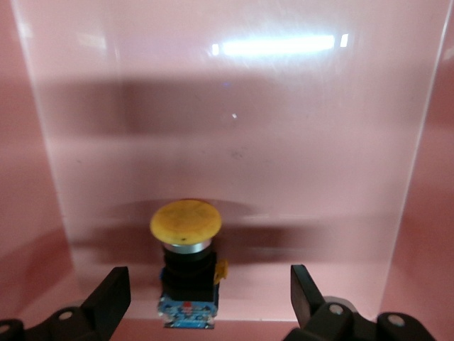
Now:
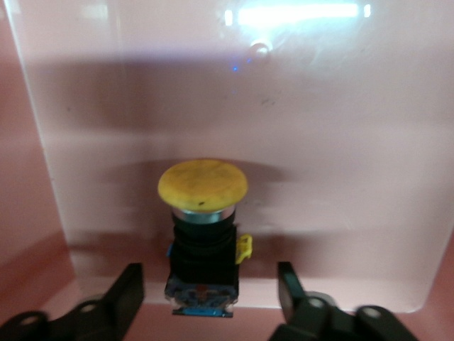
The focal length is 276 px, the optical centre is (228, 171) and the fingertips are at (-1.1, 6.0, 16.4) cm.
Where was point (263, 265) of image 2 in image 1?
[236, 285]
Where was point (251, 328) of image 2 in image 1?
[230, 338]
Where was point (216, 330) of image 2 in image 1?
[200, 340]
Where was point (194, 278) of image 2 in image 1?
[181, 296]
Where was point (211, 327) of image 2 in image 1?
[196, 337]
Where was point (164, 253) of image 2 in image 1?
[156, 276]
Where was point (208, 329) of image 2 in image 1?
[195, 339]
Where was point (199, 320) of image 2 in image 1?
[187, 332]
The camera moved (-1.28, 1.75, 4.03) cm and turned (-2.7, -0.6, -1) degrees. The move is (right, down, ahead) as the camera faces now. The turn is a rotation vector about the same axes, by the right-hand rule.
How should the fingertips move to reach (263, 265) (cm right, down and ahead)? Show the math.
Same point in image 1: (236, 285)
Lens distortion: small
Corrected for the turn = (236, 285) rotated by (2.7, 0.6, 1) degrees = (237, 270)
Shift in x = 237 - 263 = -26 px
Pixels from centre = 237 - 228 = 9 px
Depth = (focal length * move right - pixels from centre * move ahead) / shift = (276 * (-1.28) - 9 * 4.03) / (-26) = (-353.28 - 36.27) / (-26) = -389.55 / (-26) = 15.0 cm
Right of the camera = (x - centre x) * depth / focal length = (263 - 228) * 15.0 / 276 = 1.9 cm
Down from the camera = (y - centre y) * depth / focal length = (265 - 171) * 15.0 / 276 = 5.1 cm
Offset = (right, down, depth) - fingertips = (1.9, 5.1, 15.0) - (-1.1, 6.0, 16.4) = (3.0, -0.9, -1.4) cm
Between the fingers? maybe
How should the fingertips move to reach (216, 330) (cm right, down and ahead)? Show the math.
Same point in image 1: (200, 340)
Lens distortion: small
Corrected for the turn = (200, 340) rotated by (2.7, 0.6, 1) degrees = (201, 322)
Shift in x = 201 - 216 = -15 px
Pixels from centre = 201 - 228 = -27 px
Depth = (focal length * move right - pixels from centre * move ahead) / shift = (276 * (-1.28) - (-27) * 4.03) / (-15) = (-353.28 - (-108.81)) / (-15) = -244.47 / (-15) = 16.3 cm
Right of the camera = (x - centre x) * depth / focal length = (216 - 228) * 16.3 / 276 = -0.7 cm
Down from the camera = (y - centre y) * depth / focal length = (330 - 171) * 16.3 / 276 = 9.4 cm
Offset = (right, down, depth) - fingertips = (-0.7, 9.4, 16.3) - (-1.1, 6.0, 16.4) = (0.4, 3.4, -0.1) cm
Between the fingers? no
